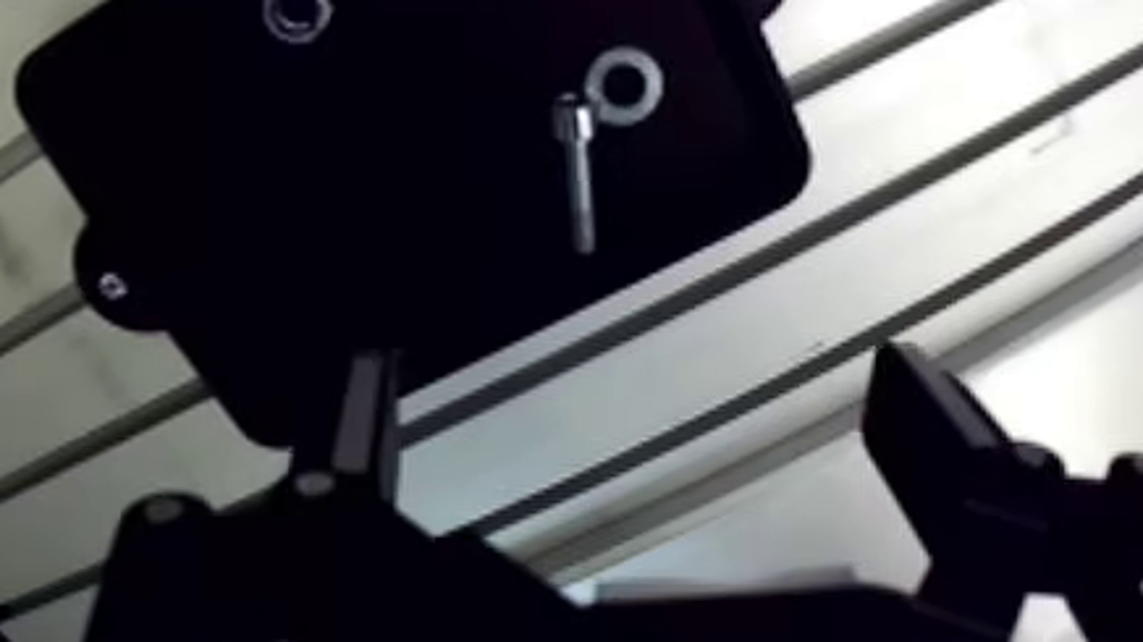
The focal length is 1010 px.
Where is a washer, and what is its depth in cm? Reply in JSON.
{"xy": [622, 85], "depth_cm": 29.0}
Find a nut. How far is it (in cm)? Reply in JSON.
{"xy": [302, 9], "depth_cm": 27.3}
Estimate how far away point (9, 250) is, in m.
0.308
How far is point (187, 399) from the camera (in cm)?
34.3
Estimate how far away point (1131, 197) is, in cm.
32.5
